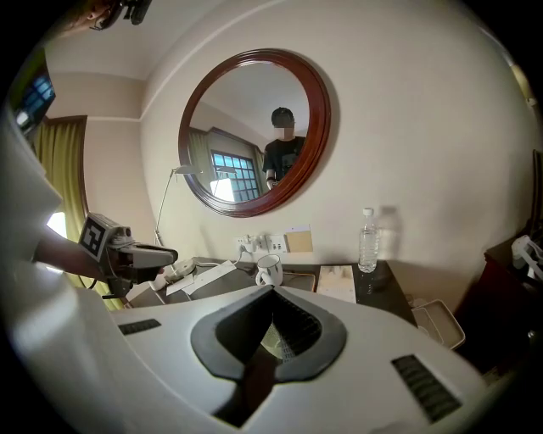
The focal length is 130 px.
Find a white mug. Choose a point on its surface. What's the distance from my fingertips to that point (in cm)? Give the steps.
Where the fingertips would meet: pixel (266, 279), depth: about 10.7 cm
White mug: pixel (270, 269), depth: about 37.3 cm
Ahead = object depth - fingertip depth = 37.3 - 10.7 = 26.6 cm
Right of the fingertips: about -0.7 cm
Down from the fingertips: about 9.7 cm
Distance = sqrt(ahead^2 + right^2 + down^2) = sqrt(26.6^2 + (-0.7)^2 + 9.7^2) = 28.3 cm
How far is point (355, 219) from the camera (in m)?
0.409
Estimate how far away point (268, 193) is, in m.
0.480
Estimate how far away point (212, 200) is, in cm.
59.9
